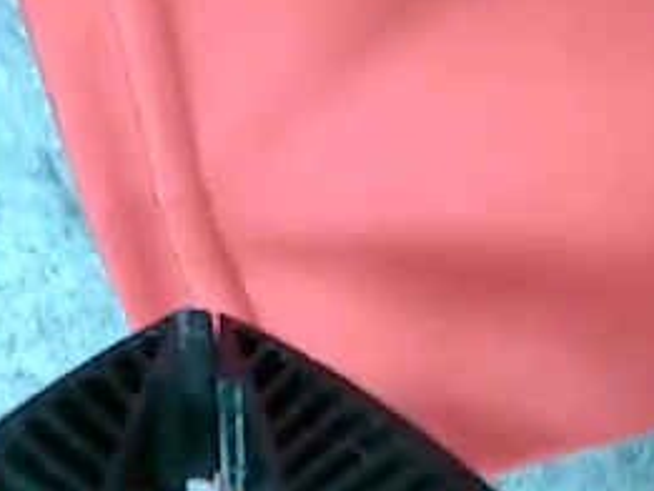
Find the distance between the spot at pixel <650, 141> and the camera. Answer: 7.0 inches
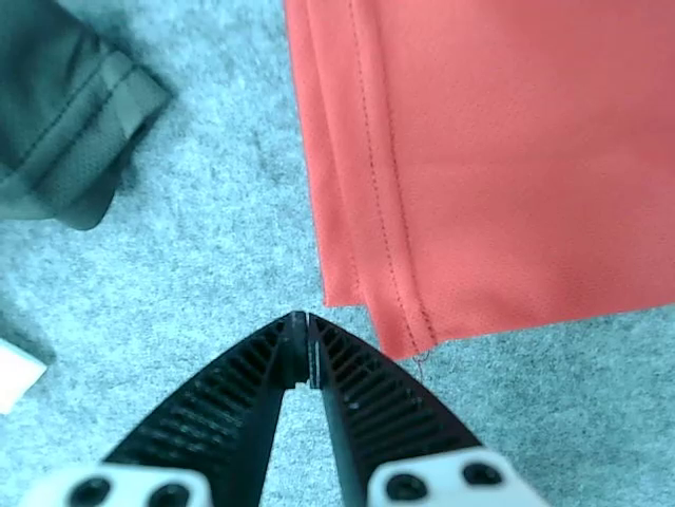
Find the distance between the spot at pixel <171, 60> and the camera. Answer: 5.5 inches
